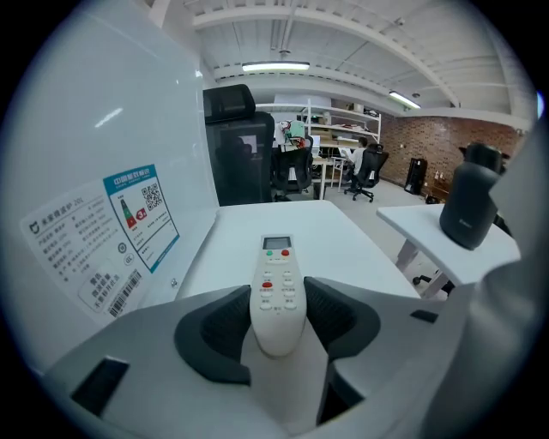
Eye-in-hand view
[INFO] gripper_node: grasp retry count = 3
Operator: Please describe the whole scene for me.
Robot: In the foreground, a gripper with black fingertips holds a white remote control over a white table, beside a glossy white surface with printed labels and a QR code. A dark bottle stands on another white surface to the right. Behind them is a bright workspace with black office chairs, shelves, a person at a desk, a brick wall and a white ceiling with strip lights.
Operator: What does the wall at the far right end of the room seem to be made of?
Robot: Reddish-brown brick
Operator: So how far is the spot at pixel (281, 219) from the remote control located at (276, 279)?
Robot: 142 millimeters
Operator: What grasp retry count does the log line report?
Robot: 3
Operator: If I drew a straight line from the spot at pixel (201, 147) to the spot at pixel (378, 231), how long would it be?
Robot: 2090 millimeters
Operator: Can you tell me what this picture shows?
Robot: A gripper holds a white remote control above a white table in an office-like workspace, with a labelled white appliance on the left and a dark bottle on the right.
